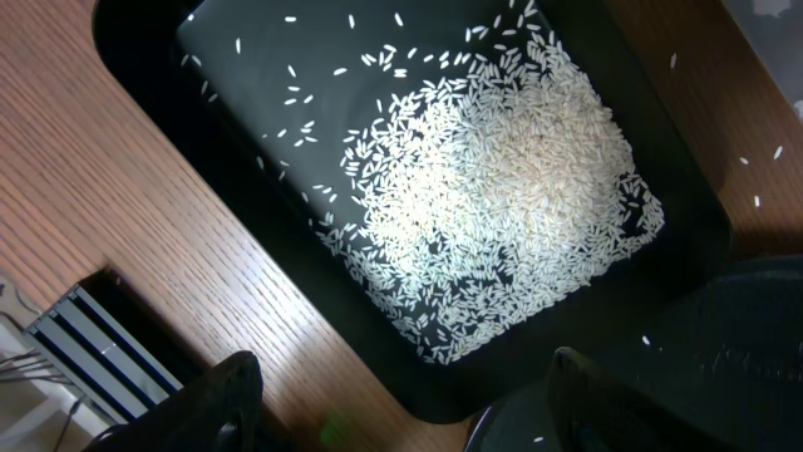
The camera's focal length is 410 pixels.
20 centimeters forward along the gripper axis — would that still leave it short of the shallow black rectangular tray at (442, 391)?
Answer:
No
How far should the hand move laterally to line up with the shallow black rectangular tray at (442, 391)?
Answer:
It's 2.4 centimeters to the right.
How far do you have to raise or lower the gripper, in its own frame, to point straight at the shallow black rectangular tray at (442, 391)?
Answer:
It's 12.6 centimeters down in the gripper's frame.
